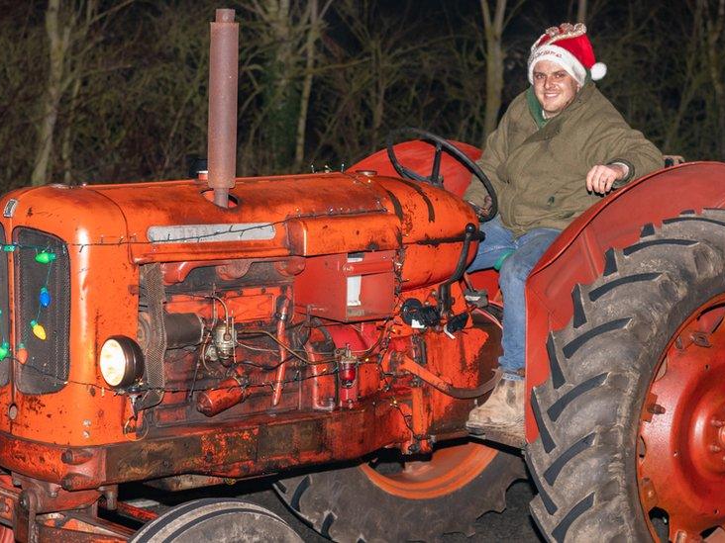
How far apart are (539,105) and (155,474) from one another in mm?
2444

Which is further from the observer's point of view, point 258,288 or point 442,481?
point 442,481

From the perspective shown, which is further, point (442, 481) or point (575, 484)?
point (442, 481)

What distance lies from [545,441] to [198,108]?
927 centimetres

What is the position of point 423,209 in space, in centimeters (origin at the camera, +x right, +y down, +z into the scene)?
(23, -24, 499)

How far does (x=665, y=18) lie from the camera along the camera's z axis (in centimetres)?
1875

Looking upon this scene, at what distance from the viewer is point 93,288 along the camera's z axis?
4142 millimetres

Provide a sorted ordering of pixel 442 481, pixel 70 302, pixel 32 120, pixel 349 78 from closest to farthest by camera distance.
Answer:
pixel 70 302, pixel 442 481, pixel 32 120, pixel 349 78

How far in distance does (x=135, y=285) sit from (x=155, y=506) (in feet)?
7.66

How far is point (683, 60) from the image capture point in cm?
1772

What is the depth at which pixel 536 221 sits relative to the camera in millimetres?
5491

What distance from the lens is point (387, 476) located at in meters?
5.83

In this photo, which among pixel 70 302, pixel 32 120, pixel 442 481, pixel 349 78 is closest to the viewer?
pixel 70 302

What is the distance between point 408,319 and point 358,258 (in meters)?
0.42

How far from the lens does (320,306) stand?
4734 millimetres

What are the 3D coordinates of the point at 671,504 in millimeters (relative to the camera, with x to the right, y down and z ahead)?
(1140, 864, 4865)

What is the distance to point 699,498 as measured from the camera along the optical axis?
16.1 feet

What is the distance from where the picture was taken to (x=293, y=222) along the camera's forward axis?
459cm

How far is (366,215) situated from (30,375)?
4.33 feet

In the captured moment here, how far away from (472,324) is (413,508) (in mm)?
907

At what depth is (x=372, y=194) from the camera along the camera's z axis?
4.91 meters

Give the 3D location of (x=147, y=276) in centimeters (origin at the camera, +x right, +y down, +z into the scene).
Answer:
(-70, 2, 432)

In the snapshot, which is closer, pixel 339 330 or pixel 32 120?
pixel 339 330
